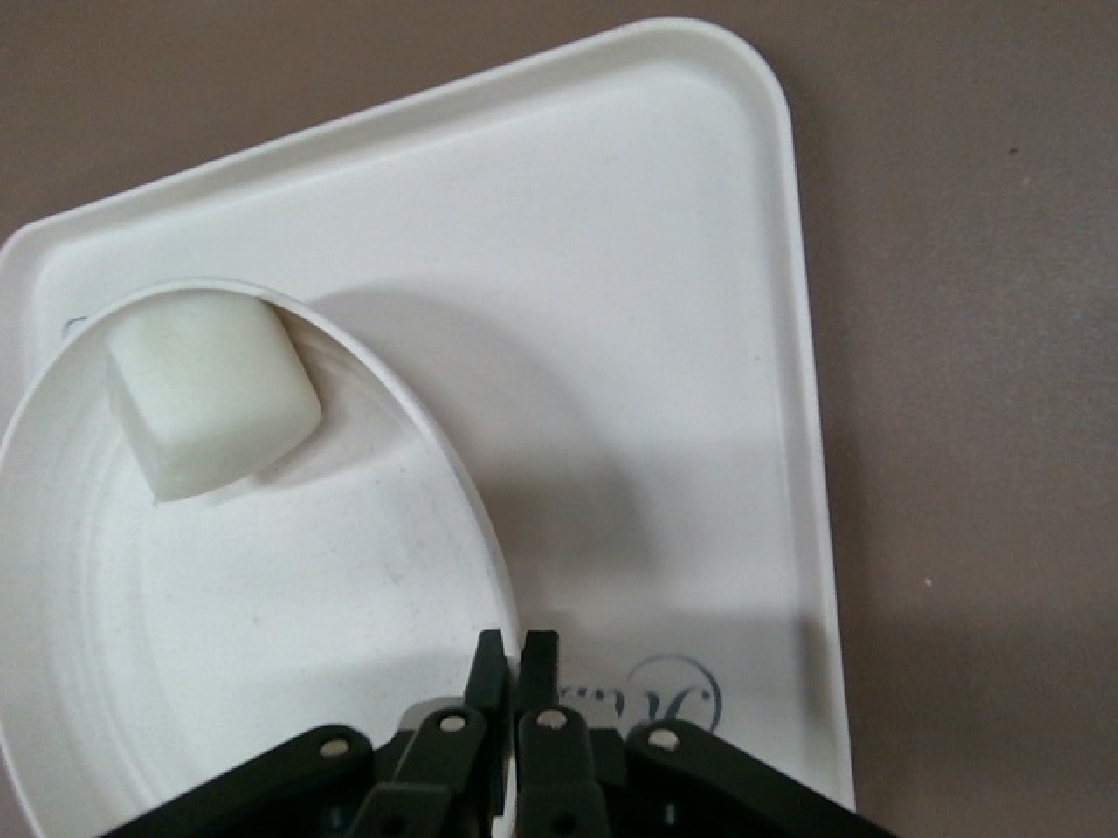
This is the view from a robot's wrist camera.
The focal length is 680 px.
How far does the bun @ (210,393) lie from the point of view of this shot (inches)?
approx. 6.6 inches
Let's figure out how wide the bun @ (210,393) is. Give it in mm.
approx. 47 millimetres
